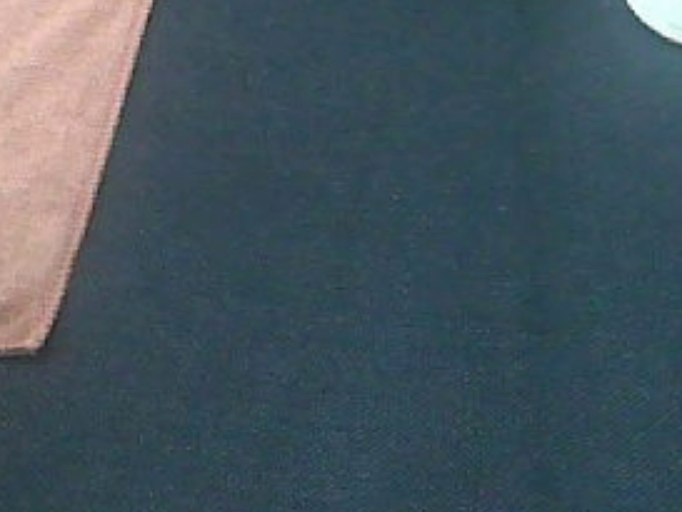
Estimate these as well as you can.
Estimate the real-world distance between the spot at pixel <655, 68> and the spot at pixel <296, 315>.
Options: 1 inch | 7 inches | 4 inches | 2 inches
7 inches
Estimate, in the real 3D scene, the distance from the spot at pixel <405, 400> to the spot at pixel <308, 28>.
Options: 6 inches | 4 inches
6 inches
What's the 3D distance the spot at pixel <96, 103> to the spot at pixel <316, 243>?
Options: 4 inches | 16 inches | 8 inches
4 inches
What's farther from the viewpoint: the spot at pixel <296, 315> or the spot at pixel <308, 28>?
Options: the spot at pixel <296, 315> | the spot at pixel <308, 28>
the spot at pixel <308, 28>
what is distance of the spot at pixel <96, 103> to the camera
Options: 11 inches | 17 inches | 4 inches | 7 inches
17 inches
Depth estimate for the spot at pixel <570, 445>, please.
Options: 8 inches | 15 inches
15 inches
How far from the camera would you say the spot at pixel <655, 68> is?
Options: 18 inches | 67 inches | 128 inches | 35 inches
18 inches
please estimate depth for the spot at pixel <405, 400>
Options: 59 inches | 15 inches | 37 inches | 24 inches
15 inches
